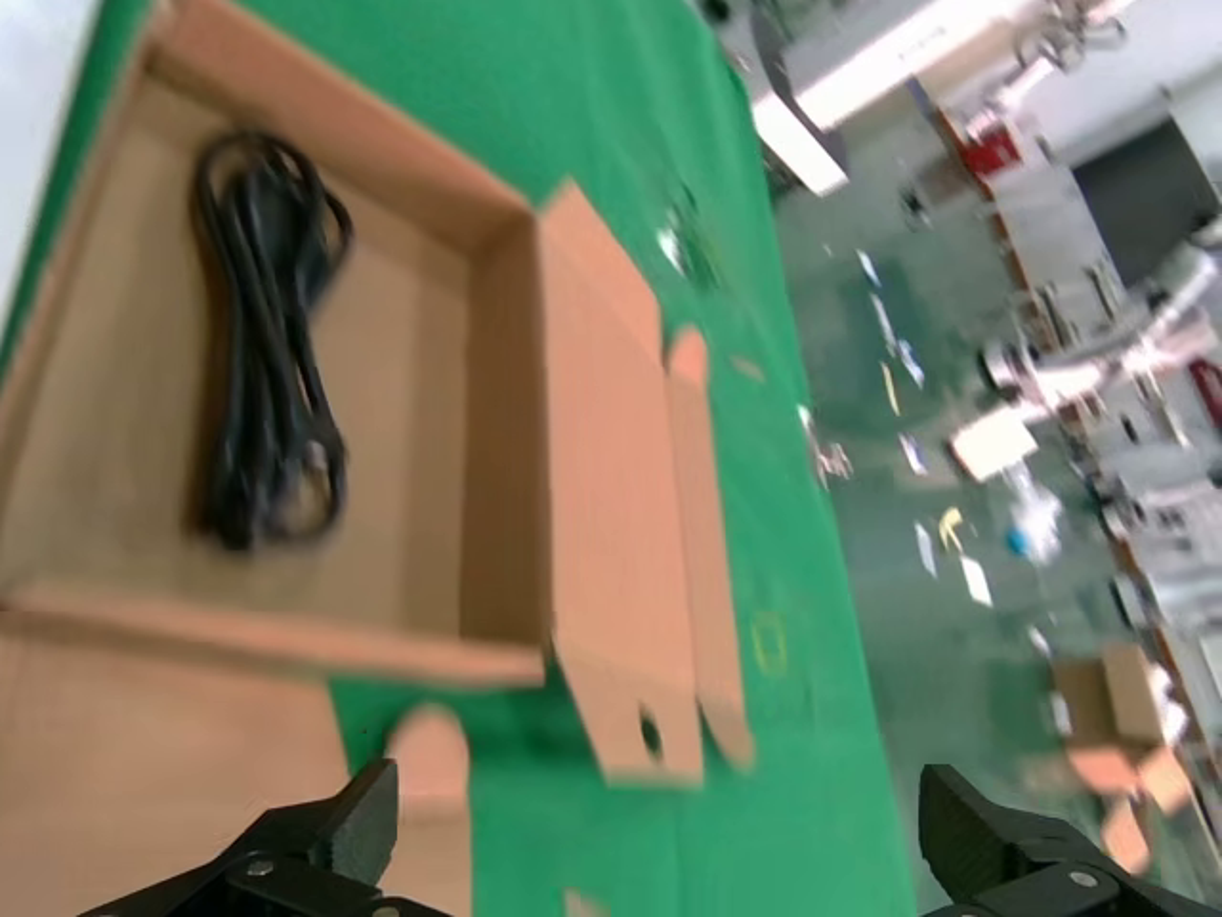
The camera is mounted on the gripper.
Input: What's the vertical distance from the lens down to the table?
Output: It's 26.7 cm up.
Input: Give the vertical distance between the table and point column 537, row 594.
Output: It's 4.3 cm up.
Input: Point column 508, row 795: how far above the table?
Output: It's 0.0 cm up.
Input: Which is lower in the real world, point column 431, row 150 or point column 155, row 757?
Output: It's point column 155, row 757.
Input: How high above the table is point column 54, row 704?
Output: Its height is 2.9 cm.
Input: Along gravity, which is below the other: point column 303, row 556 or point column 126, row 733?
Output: Point column 303, row 556 is lower.
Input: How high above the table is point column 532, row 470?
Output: Its height is 4.1 cm.
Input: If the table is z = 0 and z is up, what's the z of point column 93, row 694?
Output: It's 2.6 cm up.
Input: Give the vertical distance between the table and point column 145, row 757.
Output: It's 2.0 cm up.
